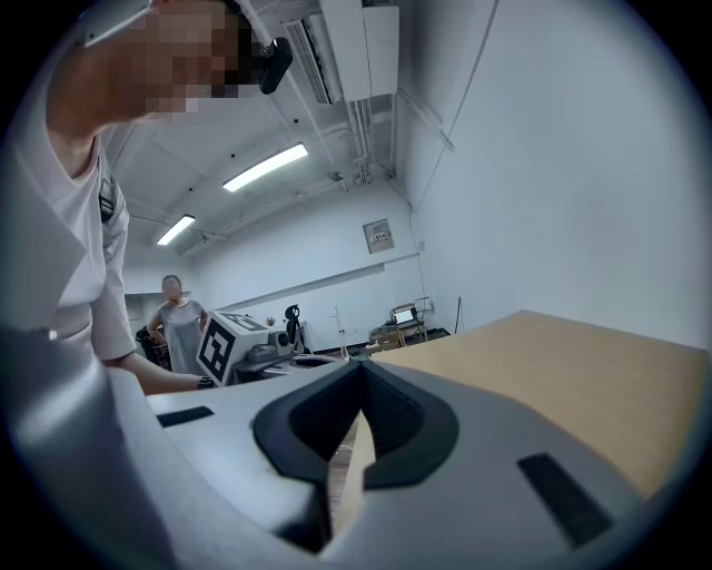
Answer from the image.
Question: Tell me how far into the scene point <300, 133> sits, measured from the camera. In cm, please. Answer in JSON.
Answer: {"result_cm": 171.8}

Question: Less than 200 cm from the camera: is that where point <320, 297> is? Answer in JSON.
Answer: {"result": false}

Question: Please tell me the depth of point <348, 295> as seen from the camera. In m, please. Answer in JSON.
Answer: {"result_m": 3.048}

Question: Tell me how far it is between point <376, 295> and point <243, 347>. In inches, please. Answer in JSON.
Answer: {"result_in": 113.1}

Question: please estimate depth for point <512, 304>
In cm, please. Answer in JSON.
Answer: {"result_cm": 91.5}

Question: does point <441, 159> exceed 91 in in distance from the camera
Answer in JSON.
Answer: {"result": false}

